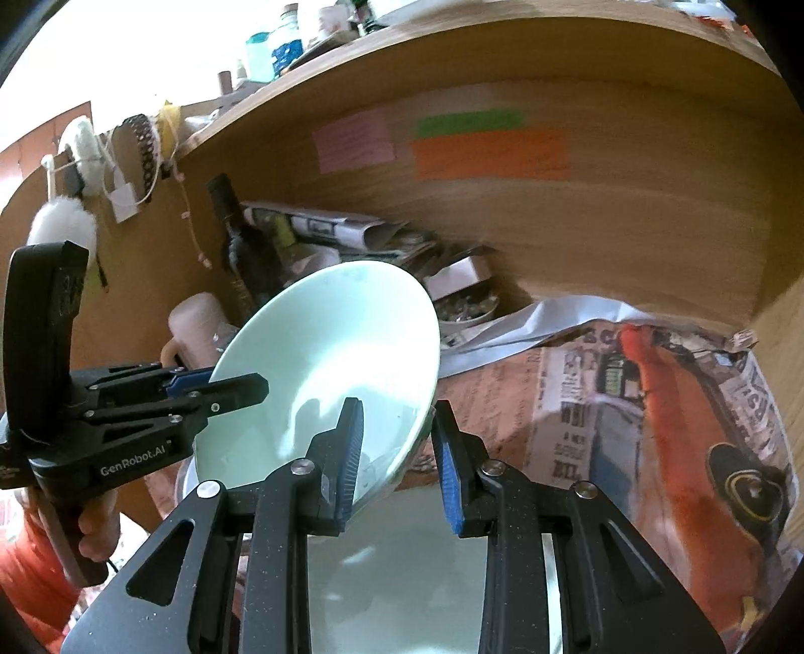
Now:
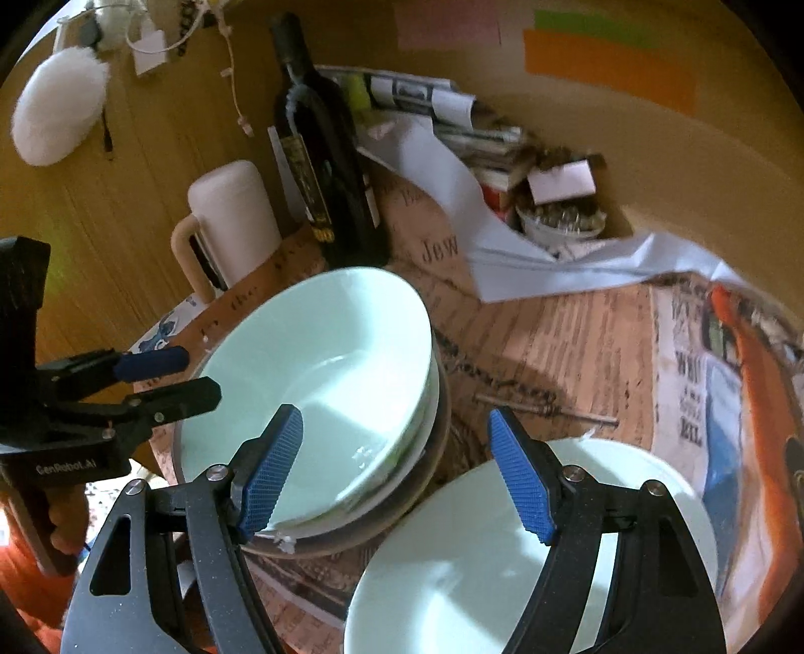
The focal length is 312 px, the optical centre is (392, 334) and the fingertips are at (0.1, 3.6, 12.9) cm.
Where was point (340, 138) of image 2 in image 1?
[270, 278]
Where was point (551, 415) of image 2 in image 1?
[427, 472]
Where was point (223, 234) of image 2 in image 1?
[198, 357]
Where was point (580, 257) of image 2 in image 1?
[472, 339]
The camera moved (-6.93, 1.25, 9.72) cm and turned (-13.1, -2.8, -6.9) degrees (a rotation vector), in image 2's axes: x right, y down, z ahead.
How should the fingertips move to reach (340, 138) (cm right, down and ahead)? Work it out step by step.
Match in image 1: (270, 278)
Lens distortion: large, but it has little effect on this depth
Corrected for the turn = (270, 278) rotated by (13.1, 2.8, 6.9) degrees = (291, 187)
Parallax in x = 291 - 340 = -49 px
Pixels from centre = 291 - 392 = -101 px
Depth = (focal length · move right - pixels from centre · move ahead) / parallax = (312 · (-6.93) - (-101) · 9.72) / (-49) = (-2162.16 - (-981.72)) / (-49) = -1180.44 / (-49) = 24.1 cm
Right of the camera ≈ -4.7 cm
Down from the camera ≈ -17.9 cm
Offset = (right, down, depth) - fingertips = (-4.7, -17.9, 24.1) - (0.1, 3.6, 12.9) = (-4.8, -21.5, 11.2) cm
Between the fingers? no
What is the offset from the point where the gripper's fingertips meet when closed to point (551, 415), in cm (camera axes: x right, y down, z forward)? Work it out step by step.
Match in image 1: (427, 472)
Lens distortion: too large to triangulate
Depth by eye ≈ 17.9 cm
Right of the camera ≈ 10.4 cm
Down from the camera ≈ 5.3 cm
Offset = (right, down, depth) - fingertips = (10.4, 5.3, 17.9) - (0.1, 3.6, 12.9) = (10.3, 1.7, 5.0) cm
Between the fingers? no
